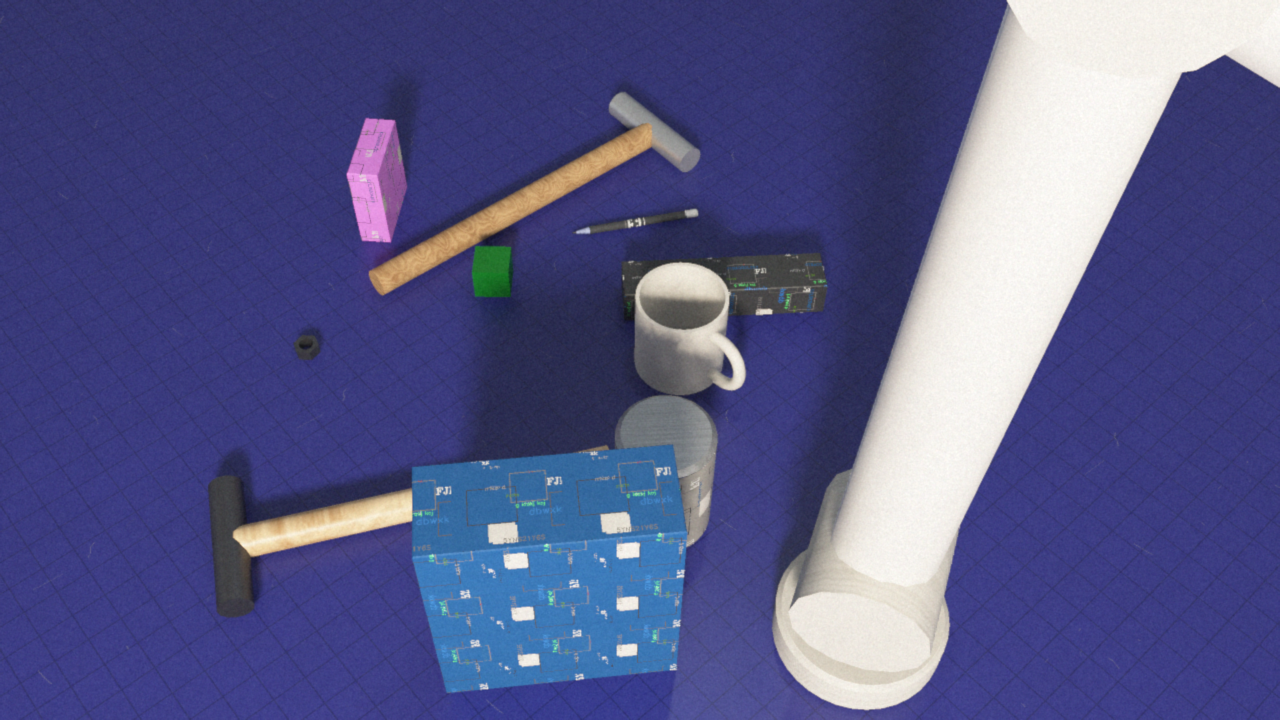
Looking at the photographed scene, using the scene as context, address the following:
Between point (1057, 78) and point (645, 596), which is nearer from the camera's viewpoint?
point (1057, 78)

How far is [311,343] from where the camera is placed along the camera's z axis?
3.533ft

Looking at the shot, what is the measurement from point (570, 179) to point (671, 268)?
20.1 centimetres

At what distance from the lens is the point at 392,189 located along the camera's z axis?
1.151 metres

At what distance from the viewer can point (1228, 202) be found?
47.57 inches

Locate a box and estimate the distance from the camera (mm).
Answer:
(377, 180), 1099 mm

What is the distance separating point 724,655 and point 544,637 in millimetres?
147

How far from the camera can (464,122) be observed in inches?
49.93

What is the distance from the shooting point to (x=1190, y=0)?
0.420 m

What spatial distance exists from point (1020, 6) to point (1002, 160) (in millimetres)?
90

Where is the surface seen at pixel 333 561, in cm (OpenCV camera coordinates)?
(-23.4, 15.4, 94.8)

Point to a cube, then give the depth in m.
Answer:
[492, 271], 1.095 m

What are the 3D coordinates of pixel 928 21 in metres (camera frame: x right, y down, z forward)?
(0.322, -0.377, 1.385)

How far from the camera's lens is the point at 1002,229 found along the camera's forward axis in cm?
54.3

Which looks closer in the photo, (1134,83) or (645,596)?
(1134,83)

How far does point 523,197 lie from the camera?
1.165 m

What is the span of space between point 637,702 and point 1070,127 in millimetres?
541

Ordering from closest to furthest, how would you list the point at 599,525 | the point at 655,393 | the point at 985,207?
1. the point at 985,207
2. the point at 599,525
3. the point at 655,393

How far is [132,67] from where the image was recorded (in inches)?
51.84
